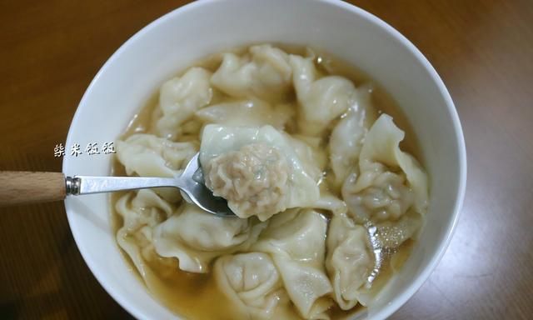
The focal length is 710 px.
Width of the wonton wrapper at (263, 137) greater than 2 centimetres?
Yep

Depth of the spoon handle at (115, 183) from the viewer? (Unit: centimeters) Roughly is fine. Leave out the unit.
29

